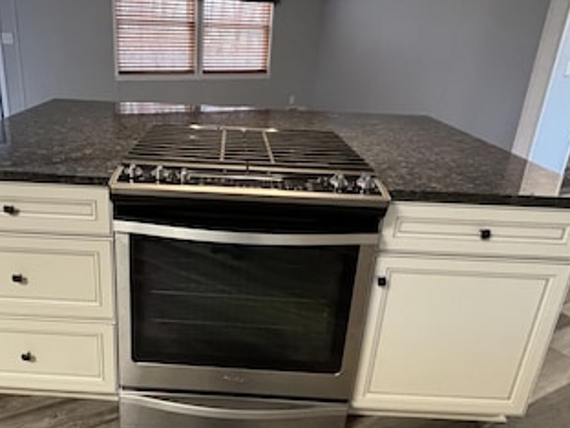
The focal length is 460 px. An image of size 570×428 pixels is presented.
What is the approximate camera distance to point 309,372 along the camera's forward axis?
5.02 ft

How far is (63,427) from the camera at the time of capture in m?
1.49

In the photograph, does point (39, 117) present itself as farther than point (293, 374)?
Yes

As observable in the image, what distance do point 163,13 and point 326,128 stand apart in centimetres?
476

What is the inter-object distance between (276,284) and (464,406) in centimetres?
84

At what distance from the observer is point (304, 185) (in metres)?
1.29

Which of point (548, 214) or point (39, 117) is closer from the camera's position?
point (548, 214)

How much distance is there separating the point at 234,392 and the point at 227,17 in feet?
19.3

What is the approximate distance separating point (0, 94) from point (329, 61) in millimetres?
4527

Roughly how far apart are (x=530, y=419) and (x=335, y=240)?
1139 millimetres

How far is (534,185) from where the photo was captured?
149 cm

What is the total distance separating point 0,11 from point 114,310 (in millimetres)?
4915

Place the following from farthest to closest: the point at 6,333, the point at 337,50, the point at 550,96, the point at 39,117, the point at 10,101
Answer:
1. the point at 337,50
2. the point at 10,101
3. the point at 550,96
4. the point at 39,117
5. the point at 6,333

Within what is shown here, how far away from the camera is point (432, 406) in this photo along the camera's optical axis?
171 cm

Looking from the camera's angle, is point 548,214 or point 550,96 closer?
point 548,214

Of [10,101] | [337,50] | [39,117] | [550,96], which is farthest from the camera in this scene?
[337,50]

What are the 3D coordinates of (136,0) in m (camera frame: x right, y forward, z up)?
(-1.94, 5.54, 2.72)

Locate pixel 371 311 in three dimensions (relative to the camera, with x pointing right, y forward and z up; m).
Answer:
(0.25, 1.51, -0.31)

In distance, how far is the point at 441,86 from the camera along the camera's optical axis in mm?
5048

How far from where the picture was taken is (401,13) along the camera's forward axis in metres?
5.51

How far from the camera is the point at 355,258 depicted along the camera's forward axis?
55.0 inches

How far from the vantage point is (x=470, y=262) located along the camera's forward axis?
149cm

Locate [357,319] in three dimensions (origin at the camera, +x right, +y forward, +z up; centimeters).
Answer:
(20, 148, -32)
